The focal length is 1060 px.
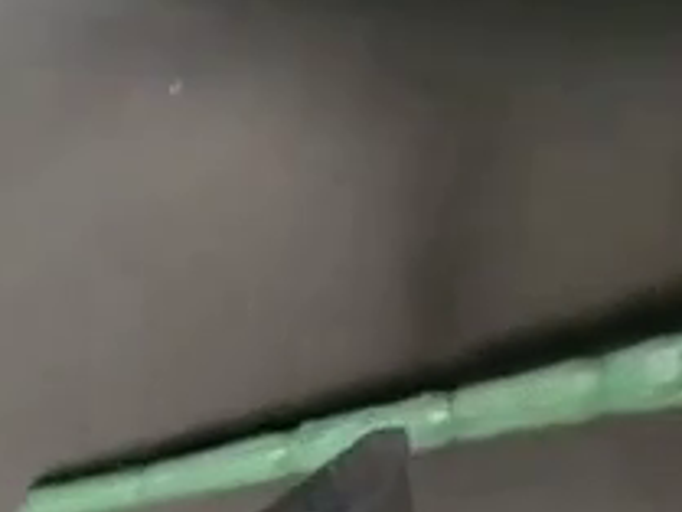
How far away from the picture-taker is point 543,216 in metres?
0.104

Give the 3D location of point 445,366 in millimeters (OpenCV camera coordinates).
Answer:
(12, 12, 119)

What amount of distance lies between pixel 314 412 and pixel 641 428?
38 millimetres

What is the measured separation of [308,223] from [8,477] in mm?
61

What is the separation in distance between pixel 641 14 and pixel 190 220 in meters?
0.051

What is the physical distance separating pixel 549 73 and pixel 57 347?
6.7 cm

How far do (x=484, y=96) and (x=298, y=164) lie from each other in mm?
20

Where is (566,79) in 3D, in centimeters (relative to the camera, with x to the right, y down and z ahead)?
(2.1, -1.6, 9.5)

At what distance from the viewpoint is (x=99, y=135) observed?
0.361ft

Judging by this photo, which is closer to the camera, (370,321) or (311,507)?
(311,507)

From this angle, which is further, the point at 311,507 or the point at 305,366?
the point at 305,366

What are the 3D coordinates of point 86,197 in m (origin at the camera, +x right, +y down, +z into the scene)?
(-0.025, -0.006, 0.115)

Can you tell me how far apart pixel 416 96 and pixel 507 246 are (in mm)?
19

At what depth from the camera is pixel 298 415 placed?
5.03 inches

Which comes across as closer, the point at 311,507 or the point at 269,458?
the point at 311,507

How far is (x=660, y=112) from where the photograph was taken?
0.095m

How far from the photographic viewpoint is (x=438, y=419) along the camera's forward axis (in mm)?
123

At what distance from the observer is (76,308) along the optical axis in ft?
0.408

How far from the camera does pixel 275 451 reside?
13.2 centimetres

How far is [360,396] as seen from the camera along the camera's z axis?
4.88 inches

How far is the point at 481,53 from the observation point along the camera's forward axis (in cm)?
9.6
